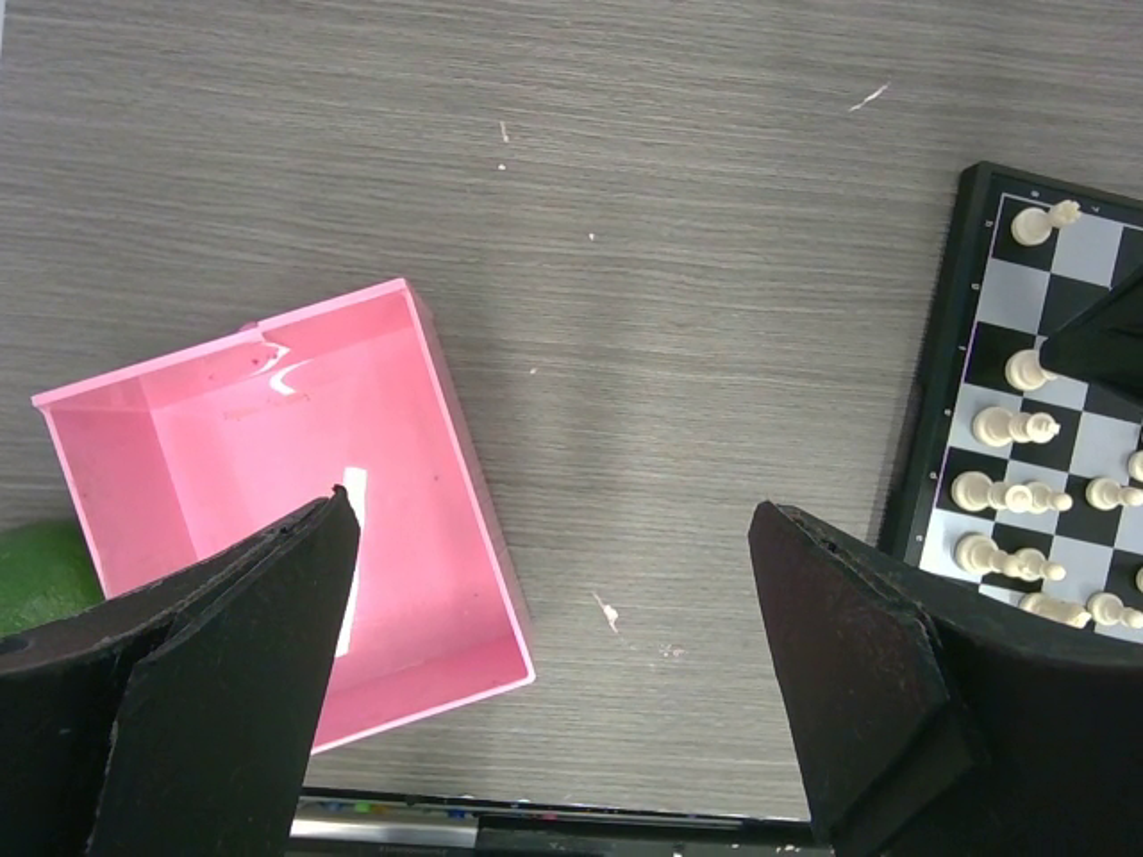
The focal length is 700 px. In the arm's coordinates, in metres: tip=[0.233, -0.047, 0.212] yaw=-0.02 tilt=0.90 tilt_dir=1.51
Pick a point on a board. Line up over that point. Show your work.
Board: pixel (1006, 295)
Spot straight below the gripper: (541, 479)
Offset right in the picture ≈ 0.227 m
Offset up in the picture ≈ 0.091 m
Picture right, in the arm's axes = (cos(yaw), sin(yaw)) = (cos(-0.02), sin(-0.02)) = (1.000, -0.020)
Picture up, in the arm's axes = (-sin(yaw), cos(yaw)) = (0.020, 1.000)
Move = offset right × picture right + offset up × picture up = 0.227 × (1.000, -0.020) + 0.091 × (0.020, 1.000) = (0.229, 0.086) m
Target = tip + move = (0.233, -0.047) + (0.229, 0.086) = (0.462, 0.039) m
Distance to move = √(0.229² + 0.086²) = 0.245 m
Lined up before moving (within 0.02 m)? 0.245 ≥ 0.02, so no
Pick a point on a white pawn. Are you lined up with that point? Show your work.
White pawn: pixel (1033, 224)
Spot straight below the gripper: (541, 479)
Offset right in the picture ≈ 0.238 m
Offset up in the picture ≈ 0.125 m
Picture right, in the arm's axes = (cos(yaw), sin(yaw)) = (cos(-0.02), sin(-0.02)) = (1.000, -0.020)
Picture up, in the arm's axes = (-sin(yaw), cos(yaw)) = (0.020, 1.000)
Move = offset right × picture right + offset up × picture up = 0.238 × (1.000, -0.020) + 0.125 × (0.020, 1.000) = (0.240, 0.120) m
Target = tip + move = (0.233, -0.047) + (0.240, 0.120) = (0.473, 0.073) m
Distance to move = √(0.240² + 0.120²) = 0.268 m
Lined up (within 0.02 m)? 0.268 ≥ 0.02, so no
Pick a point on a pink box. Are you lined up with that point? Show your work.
Pink box: pixel (188, 447)
Spot straight below the gripper: (541, 479)
Offset right in the picture ≈ -0.171 m
Offset up in the picture ≈ 0.016 m
Picture right, in the arm's axes = (cos(yaw), sin(yaw)) = (cos(-0.02), sin(-0.02)) = (1.000, -0.020)
Picture up, in the arm's axes = (-sin(yaw), cos(yaw)) = (0.020, 1.000)
Move = offset right × picture right + offset up × picture up = -0.171 × (1.000, -0.020) + 0.016 × (0.020, 1.000) = (-0.171, 0.019) m
Target = tip + move = (0.233, -0.047) + (-0.171, 0.019) = (0.062, -0.028) m
Distance to move = √((-0.171)² + 0.019²) = 0.172 m
Lined up (within 0.02 m)? 0.172 ≥ 0.02, so no
